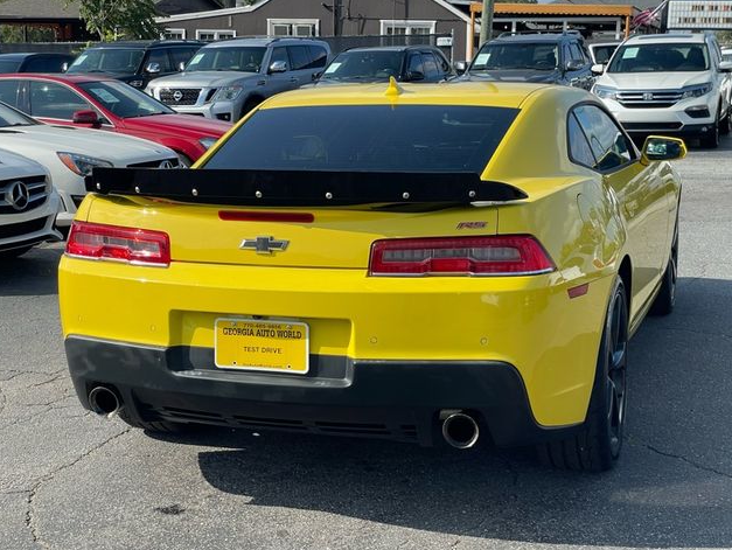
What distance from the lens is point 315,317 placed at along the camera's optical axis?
3.93 m

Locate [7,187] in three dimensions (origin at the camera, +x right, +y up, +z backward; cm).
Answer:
(-275, 67, -870)

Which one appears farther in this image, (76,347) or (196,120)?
(196,120)

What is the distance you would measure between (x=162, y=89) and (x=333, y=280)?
15.4 metres

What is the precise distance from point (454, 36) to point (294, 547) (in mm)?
45528

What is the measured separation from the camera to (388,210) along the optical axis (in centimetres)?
396

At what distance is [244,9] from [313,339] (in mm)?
47436

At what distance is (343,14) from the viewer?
4861cm

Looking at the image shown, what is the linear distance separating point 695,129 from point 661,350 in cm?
1293

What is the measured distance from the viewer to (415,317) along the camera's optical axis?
385 centimetres

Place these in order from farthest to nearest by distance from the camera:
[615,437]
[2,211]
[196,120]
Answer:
[196,120], [2,211], [615,437]

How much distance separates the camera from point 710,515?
4.19m

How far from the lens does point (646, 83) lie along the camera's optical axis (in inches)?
742

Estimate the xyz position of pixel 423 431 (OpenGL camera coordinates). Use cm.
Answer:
(20, -55, -399)

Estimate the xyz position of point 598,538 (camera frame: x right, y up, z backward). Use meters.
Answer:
(0.82, -0.93, -4.01)

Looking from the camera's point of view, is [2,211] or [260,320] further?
[2,211]

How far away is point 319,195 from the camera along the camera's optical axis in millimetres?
3950

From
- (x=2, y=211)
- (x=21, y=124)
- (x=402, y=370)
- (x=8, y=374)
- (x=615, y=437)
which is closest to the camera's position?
(x=402, y=370)

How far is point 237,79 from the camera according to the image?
62.1ft

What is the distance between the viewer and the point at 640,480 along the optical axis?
453 cm

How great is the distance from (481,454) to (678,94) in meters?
14.9

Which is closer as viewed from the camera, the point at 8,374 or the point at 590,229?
the point at 590,229

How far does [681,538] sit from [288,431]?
1.46 metres
